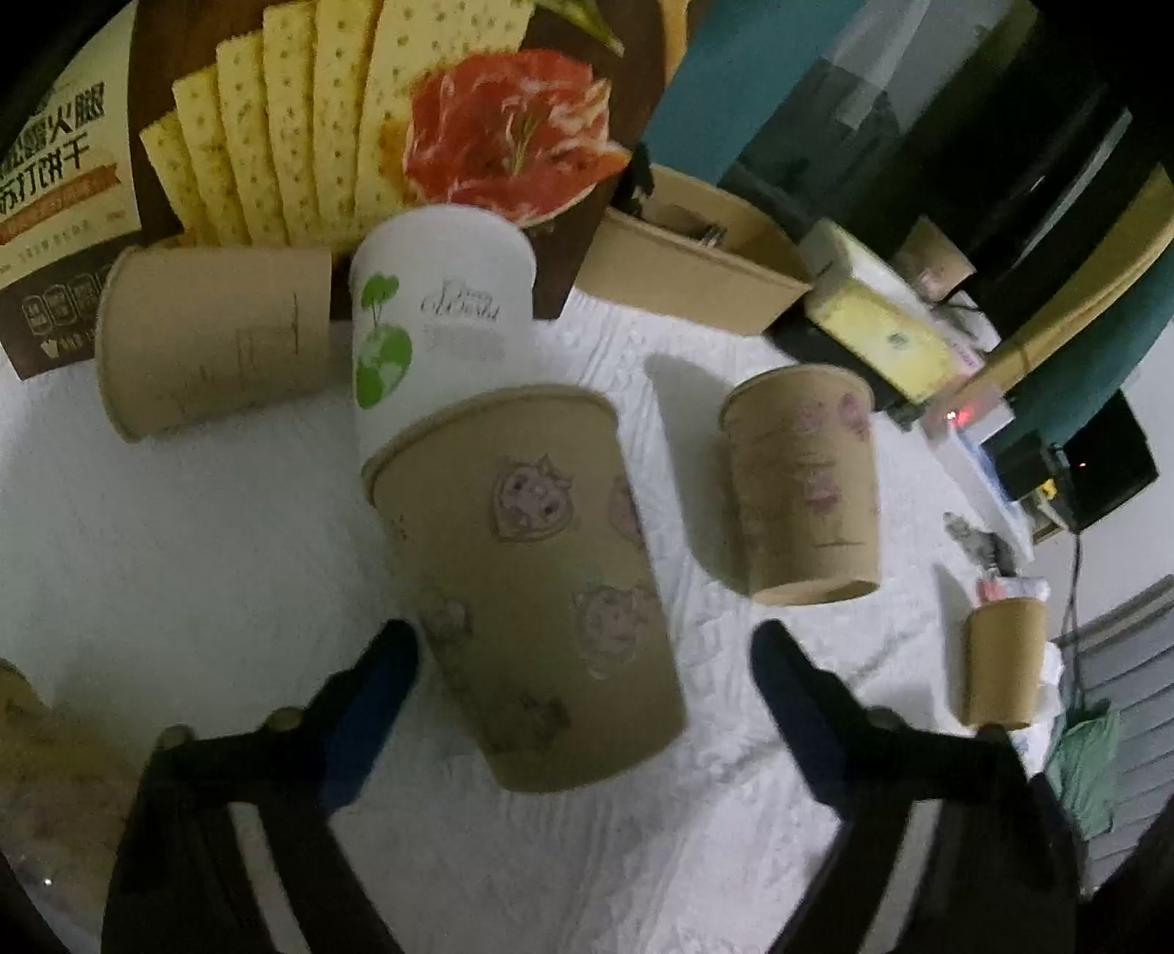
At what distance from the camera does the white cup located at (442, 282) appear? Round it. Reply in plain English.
That's 12 cm.
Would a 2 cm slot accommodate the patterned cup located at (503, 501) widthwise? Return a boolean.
false
